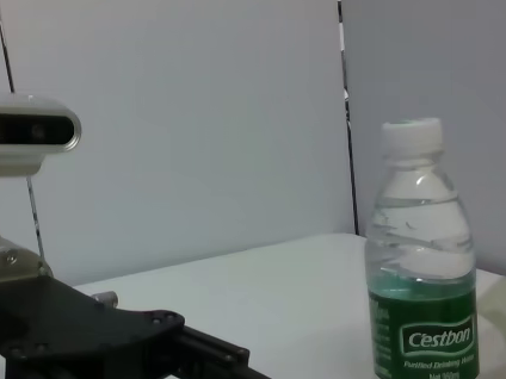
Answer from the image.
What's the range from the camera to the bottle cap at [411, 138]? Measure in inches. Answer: roughly 15.2in
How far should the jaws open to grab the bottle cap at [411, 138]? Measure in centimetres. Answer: roughly 2.0cm
